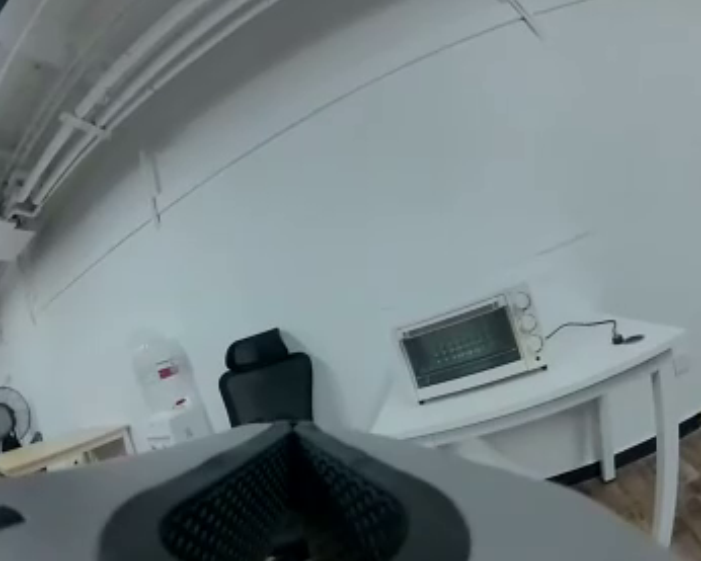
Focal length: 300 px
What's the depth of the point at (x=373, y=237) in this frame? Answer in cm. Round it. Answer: The camera sees the point at (x=373, y=237) at a depth of 140 centimeters.
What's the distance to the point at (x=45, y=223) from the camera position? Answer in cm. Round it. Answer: The depth of the point at (x=45, y=223) is 236 centimeters.
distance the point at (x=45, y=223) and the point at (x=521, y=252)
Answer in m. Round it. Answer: As the crow flies, the point at (x=45, y=223) to the point at (x=521, y=252) is 4.29 meters.
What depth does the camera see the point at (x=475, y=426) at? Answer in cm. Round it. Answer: The point at (x=475, y=426) sits 75 centimeters from the camera.
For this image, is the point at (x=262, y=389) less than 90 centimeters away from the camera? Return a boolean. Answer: false
